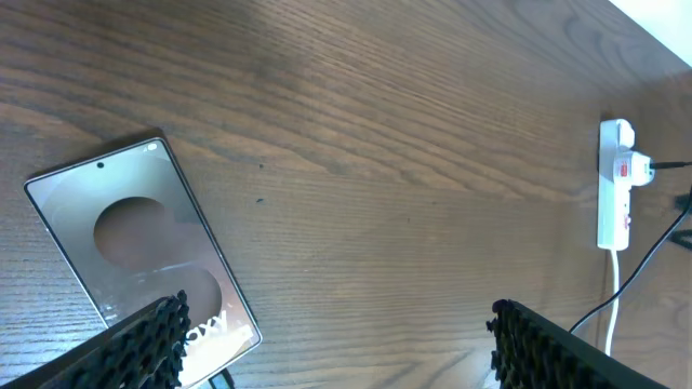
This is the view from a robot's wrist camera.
forward gripper travel left to the phone @ (116, 204) ... 0.117 meters
the phone @ (116, 204) side relative to gripper (left/right) ... left
